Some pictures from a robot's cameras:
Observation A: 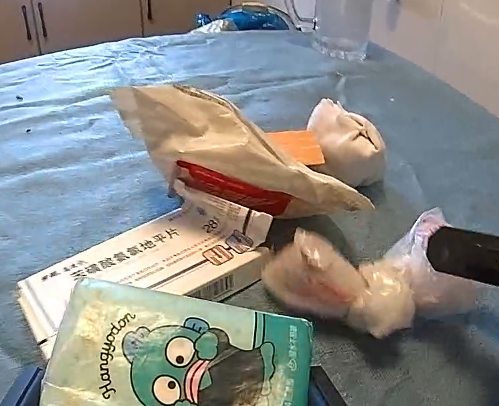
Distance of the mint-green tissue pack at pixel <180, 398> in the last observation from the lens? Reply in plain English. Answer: Estimated at 9.5 cm.
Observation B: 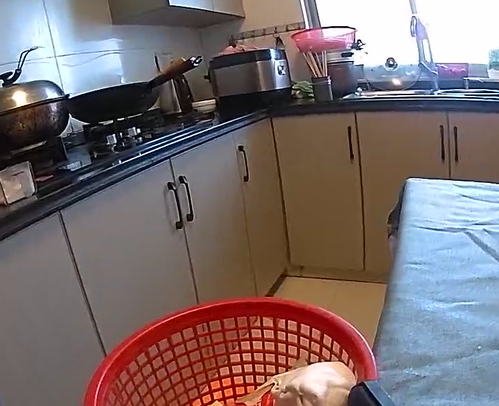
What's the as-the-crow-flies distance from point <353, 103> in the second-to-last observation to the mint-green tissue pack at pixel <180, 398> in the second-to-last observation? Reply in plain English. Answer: About 35.7 cm, straight-line.
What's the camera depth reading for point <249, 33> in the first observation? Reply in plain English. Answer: That's 58.2 cm.
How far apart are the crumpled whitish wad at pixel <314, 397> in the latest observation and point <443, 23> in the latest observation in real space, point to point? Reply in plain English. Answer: 212.0 cm or so.
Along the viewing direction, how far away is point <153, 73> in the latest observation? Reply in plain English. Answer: Maybe 184.9 cm.
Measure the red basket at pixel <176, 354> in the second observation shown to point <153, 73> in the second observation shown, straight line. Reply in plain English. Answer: Somewhere around 172.0 cm.
